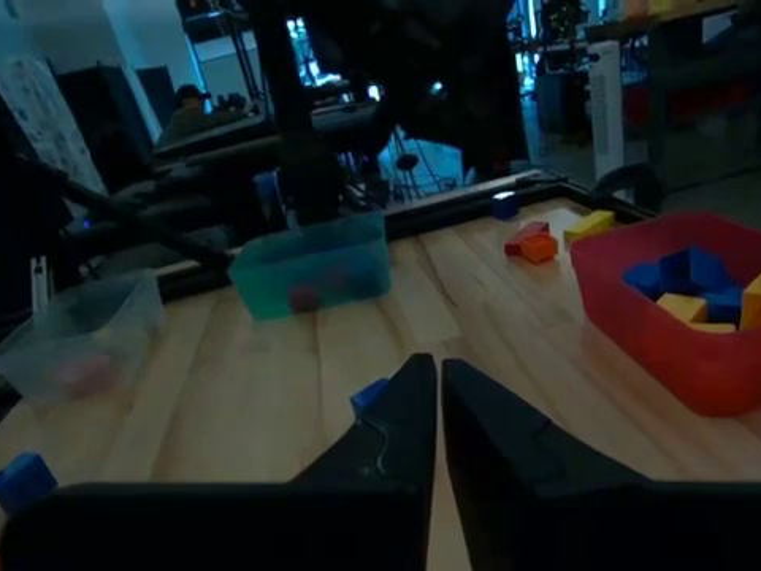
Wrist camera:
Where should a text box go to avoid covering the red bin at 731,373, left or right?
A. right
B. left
B
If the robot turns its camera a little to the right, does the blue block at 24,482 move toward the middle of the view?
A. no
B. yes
A
